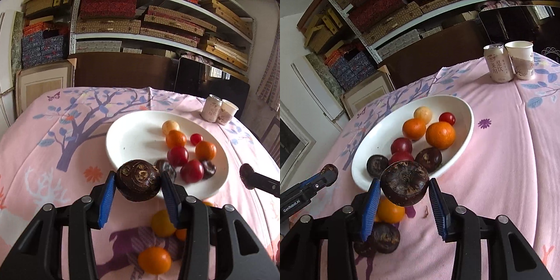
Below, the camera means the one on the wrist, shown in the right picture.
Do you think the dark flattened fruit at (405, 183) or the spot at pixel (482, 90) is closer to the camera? dark flattened fruit at (405, 183)
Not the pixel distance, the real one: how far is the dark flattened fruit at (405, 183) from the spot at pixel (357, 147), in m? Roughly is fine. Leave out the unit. 0.35
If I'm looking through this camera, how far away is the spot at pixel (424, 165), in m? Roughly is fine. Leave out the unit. 0.20
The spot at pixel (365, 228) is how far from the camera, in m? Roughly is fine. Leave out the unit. 0.06
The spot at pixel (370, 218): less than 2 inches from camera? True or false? false
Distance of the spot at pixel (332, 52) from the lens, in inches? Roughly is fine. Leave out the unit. 46
